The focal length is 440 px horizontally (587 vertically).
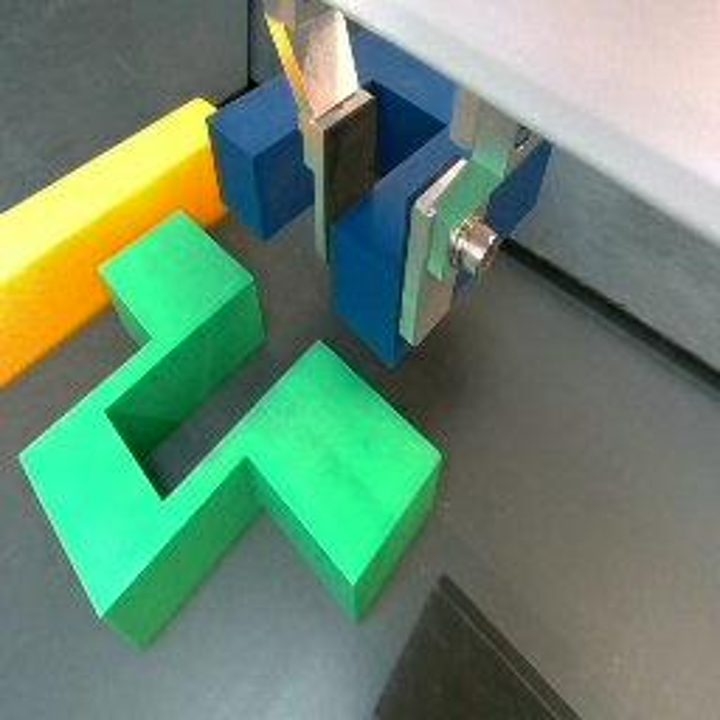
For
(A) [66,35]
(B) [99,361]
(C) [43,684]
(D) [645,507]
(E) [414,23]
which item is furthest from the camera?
(A) [66,35]

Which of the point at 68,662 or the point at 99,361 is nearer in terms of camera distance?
the point at 68,662

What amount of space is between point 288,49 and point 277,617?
140mm

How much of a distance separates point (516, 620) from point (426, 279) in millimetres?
95

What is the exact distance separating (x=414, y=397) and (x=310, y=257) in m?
0.089

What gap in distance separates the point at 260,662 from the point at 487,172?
13.4cm

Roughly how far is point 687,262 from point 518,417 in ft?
0.311

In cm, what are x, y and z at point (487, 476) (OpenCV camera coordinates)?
(5.5, 3.5, 17.8)

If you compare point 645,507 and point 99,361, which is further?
point 99,361

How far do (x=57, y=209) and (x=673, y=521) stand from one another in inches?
11.32

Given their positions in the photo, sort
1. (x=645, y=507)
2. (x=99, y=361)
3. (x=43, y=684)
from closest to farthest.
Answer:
(x=43, y=684)
(x=645, y=507)
(x=99, y=361)

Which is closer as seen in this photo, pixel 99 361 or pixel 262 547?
pixel 262 547

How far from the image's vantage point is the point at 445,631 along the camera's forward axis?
120mm

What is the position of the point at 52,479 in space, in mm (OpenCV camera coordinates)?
(-102, 30, 148)

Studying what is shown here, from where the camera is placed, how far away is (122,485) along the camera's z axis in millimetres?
146

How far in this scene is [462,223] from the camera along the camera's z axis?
113 millimetres

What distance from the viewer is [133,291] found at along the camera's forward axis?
192 mm

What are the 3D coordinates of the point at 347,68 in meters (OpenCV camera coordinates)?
(-0.001, -0.072, 0.143)

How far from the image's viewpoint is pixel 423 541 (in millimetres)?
166

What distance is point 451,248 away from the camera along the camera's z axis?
0.117 meters

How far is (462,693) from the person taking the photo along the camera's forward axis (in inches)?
4.64

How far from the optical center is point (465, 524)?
0.553ft

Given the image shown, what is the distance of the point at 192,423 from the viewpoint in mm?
194
